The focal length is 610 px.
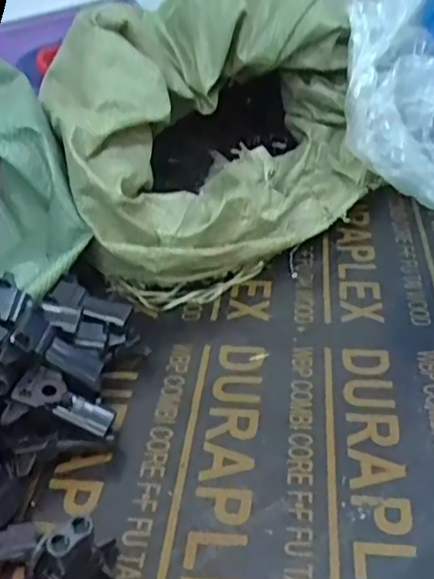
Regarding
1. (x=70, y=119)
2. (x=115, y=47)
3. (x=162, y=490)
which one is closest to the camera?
(x=162, y=490)

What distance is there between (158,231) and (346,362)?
193 millimetres

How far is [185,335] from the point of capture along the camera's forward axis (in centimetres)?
51.9

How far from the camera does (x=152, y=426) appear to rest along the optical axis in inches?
17.17

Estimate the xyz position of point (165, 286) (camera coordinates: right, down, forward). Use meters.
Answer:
(-0.048, -0.003, 0.562)

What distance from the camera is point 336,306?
0.53 m

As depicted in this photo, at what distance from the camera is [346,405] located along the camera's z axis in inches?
17.20

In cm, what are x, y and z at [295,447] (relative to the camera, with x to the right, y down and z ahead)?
(5.4, 10.9, 40.9)

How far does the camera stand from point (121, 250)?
1.673ft

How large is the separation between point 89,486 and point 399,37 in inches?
21.54

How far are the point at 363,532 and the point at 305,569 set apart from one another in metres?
0.04

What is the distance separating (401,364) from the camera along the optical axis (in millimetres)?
464

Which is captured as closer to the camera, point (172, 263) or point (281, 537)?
point (281, 537)

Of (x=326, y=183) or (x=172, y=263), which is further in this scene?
(x=326, y=183)

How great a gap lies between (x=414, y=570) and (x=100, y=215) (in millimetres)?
352

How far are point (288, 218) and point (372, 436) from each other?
26.5 cm

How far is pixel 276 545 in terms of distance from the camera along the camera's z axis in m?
0.35

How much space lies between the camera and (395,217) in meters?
0.64

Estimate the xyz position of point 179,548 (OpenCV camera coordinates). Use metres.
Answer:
(-0.023, 0.154, 0.352)

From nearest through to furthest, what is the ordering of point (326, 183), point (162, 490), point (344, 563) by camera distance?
point (344, 563), point (162, 490), point (326, 183)

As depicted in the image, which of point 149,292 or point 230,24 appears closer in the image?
point 149,292

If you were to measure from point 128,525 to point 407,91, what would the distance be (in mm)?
487

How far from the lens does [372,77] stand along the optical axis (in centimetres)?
59.8
